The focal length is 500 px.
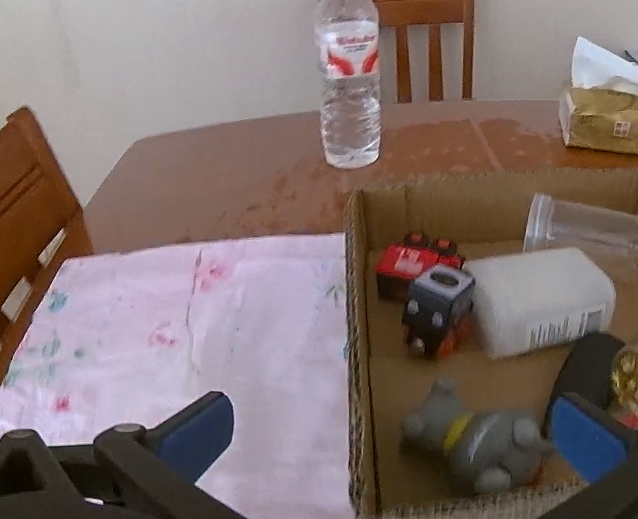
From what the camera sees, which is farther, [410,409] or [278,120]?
[278,120]

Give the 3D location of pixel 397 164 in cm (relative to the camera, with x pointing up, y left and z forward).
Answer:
(10.4, -8.3, 52.4)

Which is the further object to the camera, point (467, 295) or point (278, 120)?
point (278, 120)

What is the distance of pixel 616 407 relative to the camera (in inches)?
9.07

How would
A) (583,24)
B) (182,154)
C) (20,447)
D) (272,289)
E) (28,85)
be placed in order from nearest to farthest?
(20,447)
(272,289)
(182,154)
(583,24)
(28,85)

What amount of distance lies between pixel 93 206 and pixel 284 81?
849mm

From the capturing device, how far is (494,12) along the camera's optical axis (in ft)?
3.69

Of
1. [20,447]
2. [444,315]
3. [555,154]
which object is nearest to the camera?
[20,447]

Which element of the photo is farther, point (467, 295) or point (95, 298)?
point (95, 298)

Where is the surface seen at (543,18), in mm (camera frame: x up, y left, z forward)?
(664, -580, 1118)

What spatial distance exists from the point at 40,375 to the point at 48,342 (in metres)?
0.04

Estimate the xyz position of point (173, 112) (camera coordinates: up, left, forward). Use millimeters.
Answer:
(417, 425, 1331)

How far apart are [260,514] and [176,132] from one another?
574 millimetres

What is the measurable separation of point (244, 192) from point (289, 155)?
0.08 metres

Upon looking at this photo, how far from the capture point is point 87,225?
522mm

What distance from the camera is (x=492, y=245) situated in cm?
37.7

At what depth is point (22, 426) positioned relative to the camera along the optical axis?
0.31 meters

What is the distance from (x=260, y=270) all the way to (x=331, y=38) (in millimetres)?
230

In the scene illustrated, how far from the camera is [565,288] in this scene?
26.6 centimetres

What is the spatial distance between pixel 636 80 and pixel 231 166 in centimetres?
47.3

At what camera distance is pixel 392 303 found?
0.34 metres

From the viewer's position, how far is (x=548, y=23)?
1125 millimetres

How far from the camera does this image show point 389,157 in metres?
0.54
